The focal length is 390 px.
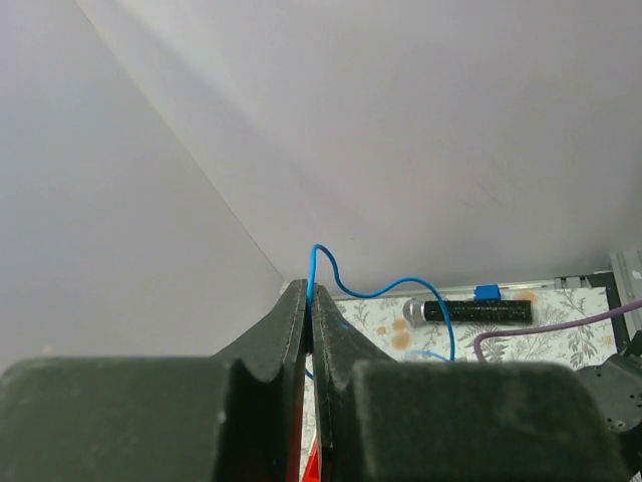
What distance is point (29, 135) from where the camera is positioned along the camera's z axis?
610mm

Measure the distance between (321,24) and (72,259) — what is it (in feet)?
1.737

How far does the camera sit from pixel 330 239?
0.879 metres

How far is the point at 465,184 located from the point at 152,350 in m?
0.637

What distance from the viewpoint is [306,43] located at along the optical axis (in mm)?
567

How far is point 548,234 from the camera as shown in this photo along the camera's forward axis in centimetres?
67.8

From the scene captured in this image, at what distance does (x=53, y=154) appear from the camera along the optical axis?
63.5cm

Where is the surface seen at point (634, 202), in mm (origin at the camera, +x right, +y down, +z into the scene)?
(494, -65, 597)

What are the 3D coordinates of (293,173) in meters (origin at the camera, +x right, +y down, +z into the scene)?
(-0.039, -0.140, 0.775)

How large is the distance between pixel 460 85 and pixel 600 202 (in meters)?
0.298

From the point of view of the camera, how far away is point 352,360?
0.253 ft

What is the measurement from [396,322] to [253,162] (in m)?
0.442

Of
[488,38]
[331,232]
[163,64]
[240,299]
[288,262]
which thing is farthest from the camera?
[288,262]

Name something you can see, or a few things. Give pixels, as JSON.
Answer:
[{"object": "blue cable", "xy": [311, 271]}]

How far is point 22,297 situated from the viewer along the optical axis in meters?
0.572

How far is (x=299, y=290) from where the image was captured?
132 mm

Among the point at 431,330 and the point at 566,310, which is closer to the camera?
the point at 566,310

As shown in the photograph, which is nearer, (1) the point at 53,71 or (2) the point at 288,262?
(1) the point at 53,71
